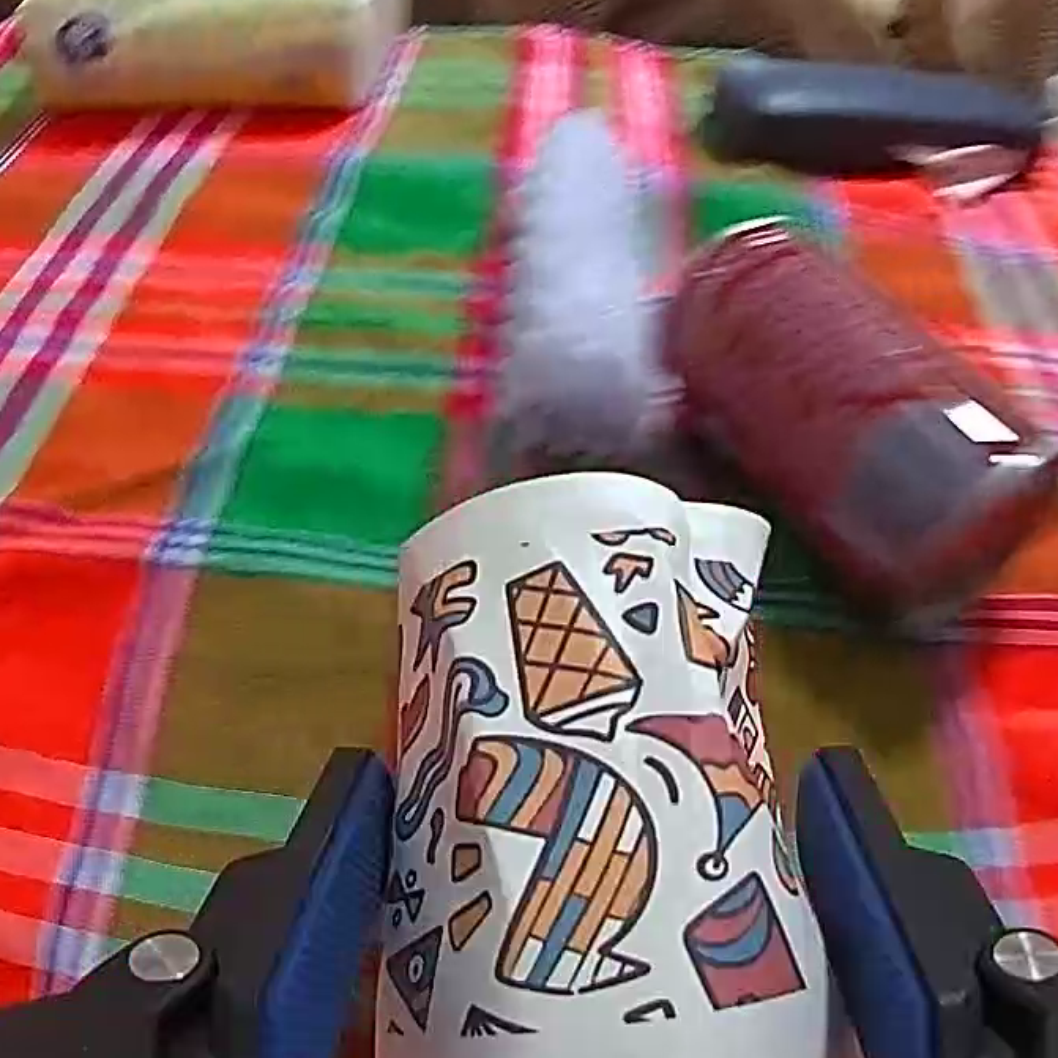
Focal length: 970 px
(1) A box must be placed so both the patterned paper cup at (607, 981) and the red can at (879, 440) are to its right in the image. Which one should it sit just beside, the red can at (879, 440) or the patterned paper cup at (607, 981)?
Solution: the patterned paper cup
(2) From the camera's spot, on which side of the red can at (879, 440) should I tell someone to look for the patterned paper cup at (607, 981), right or left?
Solution: left
